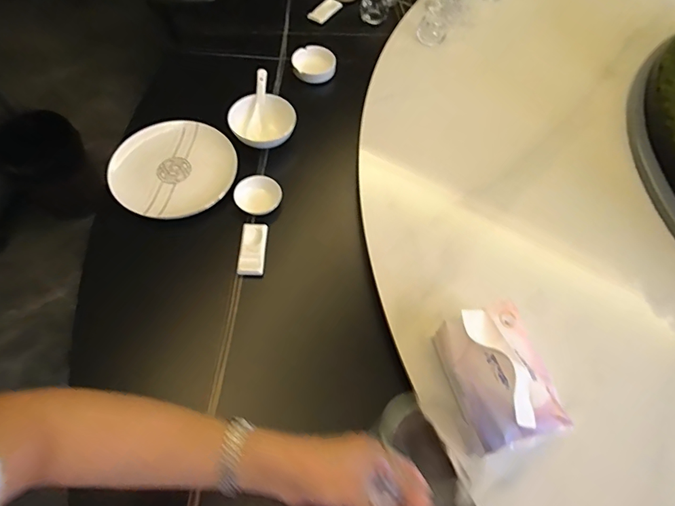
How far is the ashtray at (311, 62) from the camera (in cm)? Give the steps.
Endpoints: (291, 64), (336, 64)
Real size ≈ 9.1 cm
Size in pixels = 336 − 291 = 45 px
Focal length ≈ 430 px
Depth = focal length × real size ÷ size in pixels = 430 × 9.1 ÷ 45 = 87.0 cm
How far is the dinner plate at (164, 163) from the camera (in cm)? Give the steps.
Endpoints: (107, 169), (237, 169)
Real size ≈ 21.8 cm
Size in pixels = 237 − 107 = 130 px
Depth = focal length × real size ÷ size in pixels = 430 × 21.8 ÷ 130 = 72.1 cm
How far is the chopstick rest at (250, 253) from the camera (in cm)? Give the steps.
Endpoints: (254, 223), (249, 276)
Real size ≈ 8.3 cm
Size in pixels = √((254 − 249)² + (276 − 223)²) = 53 px
Depth = focal length × real size ÷ size in pixels = 430 × 8.3 ÷ 53 = 67.3 cm
